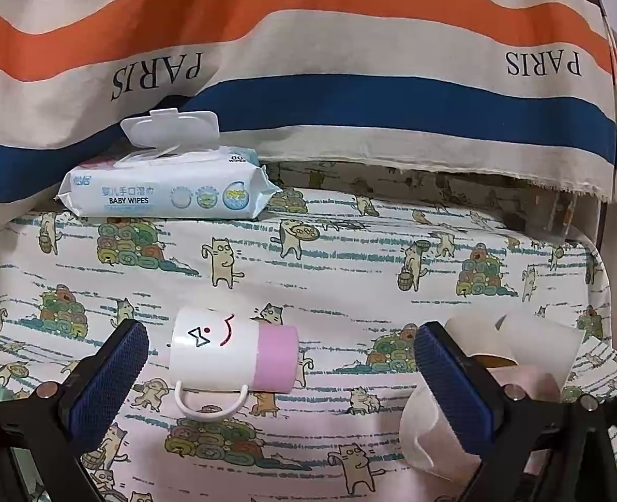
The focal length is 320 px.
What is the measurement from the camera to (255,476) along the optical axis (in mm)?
181

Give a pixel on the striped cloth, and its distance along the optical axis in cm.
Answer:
(280,39), 28.0 cm

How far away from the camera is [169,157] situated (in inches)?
11.05

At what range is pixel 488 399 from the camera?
2.62 inches

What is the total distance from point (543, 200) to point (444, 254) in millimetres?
199

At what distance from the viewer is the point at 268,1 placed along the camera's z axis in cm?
27.0

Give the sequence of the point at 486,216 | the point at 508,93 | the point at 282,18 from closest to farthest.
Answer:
the point at 282,18 → the point at 508,93 → the point at 486,216

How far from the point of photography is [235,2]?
0.28 meters

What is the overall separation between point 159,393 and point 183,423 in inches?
1.77

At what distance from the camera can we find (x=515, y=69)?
31.2 centimetres

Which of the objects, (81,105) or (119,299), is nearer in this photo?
(81,105)

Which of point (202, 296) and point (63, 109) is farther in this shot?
point (202, 296)

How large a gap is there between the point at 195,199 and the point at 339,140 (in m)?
0.18

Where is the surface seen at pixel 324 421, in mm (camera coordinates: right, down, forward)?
(17, 147, 248)

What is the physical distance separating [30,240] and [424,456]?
1.378 feet

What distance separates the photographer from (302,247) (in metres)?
0.30

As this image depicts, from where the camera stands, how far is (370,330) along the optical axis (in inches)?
13.04

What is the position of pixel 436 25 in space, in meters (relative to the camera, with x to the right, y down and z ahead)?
(0.161, -0.263, 0.286)
